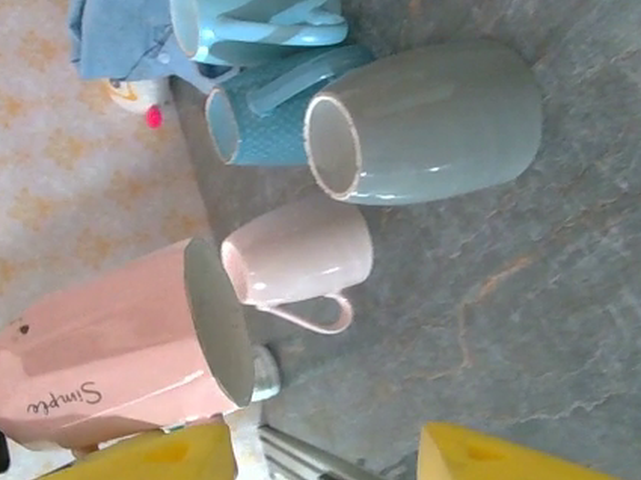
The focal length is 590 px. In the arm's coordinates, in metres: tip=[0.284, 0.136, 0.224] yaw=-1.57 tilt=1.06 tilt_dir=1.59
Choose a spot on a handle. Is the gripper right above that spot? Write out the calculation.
Handle: at (346, 314)
Going straight down, the gripper lands: right of the image
Error right in the image ≈ -0.293 m
Error up in the image ≈ -0.220 m
Image right, in the arm's axes = (cos(yaw), sin(yaw)) = (cos(-1.57), sin(-1.57)) = (0.001, -1.000)
Image up, in the arm's axes = (-sin(yaw), cos(yaw)) = (1.000, 0.001)
Move = error right × image right + error up × image up = -0.293 × (0.001, -1.000) + (-0.220) × (1.000, 0.001) = (-0.220, 0.293) m
Goal = tip + move = (0.284, 0.136) + (-0.220, 0.293) = (0.064, 0.429) m
Distance to move = √((-0.220)² + 0.293²) = 0.366 m
Lined up (within 0.02 m)? 0.366 ≥ 0.02, so no
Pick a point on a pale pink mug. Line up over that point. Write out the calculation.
Pale pink mug: at (306, 251)
Going straight down, the gripper lands: right of the image
Error right in the image ≈ -0.290 m
Error up in the image ≈ -0.146 m
Image right, in the arm's axes = (cos(yaw), sin(yaw)) = (cos(-1.57), sin(-1.57)) = (0.001, -1.000)
Image up, in the arm's axes = (-sin(yaw), cos(yaw)) = (1.000, 0.001)
Move = error right × image right + error up × image up = -0.290 × (0.001, -1.000) + (-0.146) × (1.000, 0.001) = (-0.146, 0.290) m
Goal = tip + move = (0.284, 0.136) + (-0.146, 0.290) = (0.138, 0.426) m
Distance to move = √((-0.146)² + 0.290²) = 0.325 m
Already lined up (within 0.02 m)? 0.325 ≥ 0.02, so no
